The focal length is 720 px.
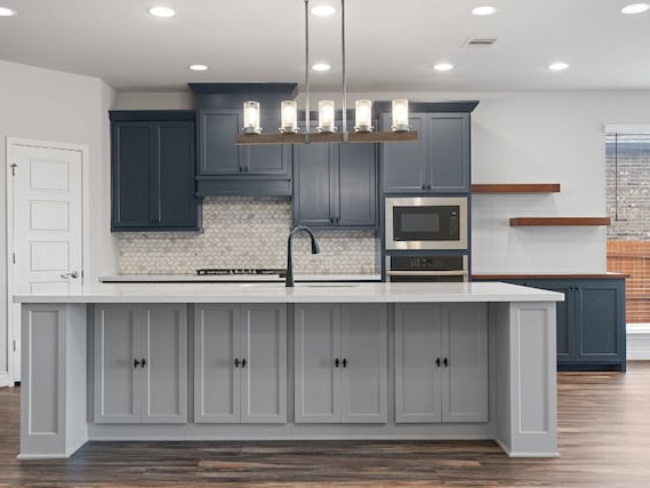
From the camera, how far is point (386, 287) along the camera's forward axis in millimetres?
4178

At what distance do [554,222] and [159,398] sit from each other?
13.8 ft

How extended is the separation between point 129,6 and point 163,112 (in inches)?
81.0

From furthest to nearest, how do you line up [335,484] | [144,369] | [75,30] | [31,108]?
[31,108]
[75,30]
[144,369]
[335,484]

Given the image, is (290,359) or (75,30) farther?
(75,30)

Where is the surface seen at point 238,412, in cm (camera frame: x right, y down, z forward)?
(-47, 92, 395)

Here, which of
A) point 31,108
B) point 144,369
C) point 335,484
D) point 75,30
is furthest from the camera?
point 31,108

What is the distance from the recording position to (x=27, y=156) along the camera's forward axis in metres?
5.85

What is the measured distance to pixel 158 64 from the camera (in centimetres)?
580

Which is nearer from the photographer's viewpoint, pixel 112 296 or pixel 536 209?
pixel 112 296

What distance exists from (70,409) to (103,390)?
0.26 m

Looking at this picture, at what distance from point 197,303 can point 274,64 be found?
2661 mm

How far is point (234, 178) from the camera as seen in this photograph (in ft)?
21.0

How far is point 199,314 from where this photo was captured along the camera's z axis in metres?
3.93

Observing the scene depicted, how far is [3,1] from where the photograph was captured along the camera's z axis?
4335 mm

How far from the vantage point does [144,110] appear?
660 centimetres

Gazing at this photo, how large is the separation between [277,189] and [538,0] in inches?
112

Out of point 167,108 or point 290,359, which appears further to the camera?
point 167,108

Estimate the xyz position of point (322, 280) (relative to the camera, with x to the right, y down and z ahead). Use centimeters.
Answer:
(-2, 31, 616)

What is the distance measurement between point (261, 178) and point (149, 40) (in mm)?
1689

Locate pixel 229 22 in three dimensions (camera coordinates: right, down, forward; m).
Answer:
(-0.63, -1.46, 4.76)

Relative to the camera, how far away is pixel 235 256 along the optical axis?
267 inches

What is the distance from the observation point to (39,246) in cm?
593
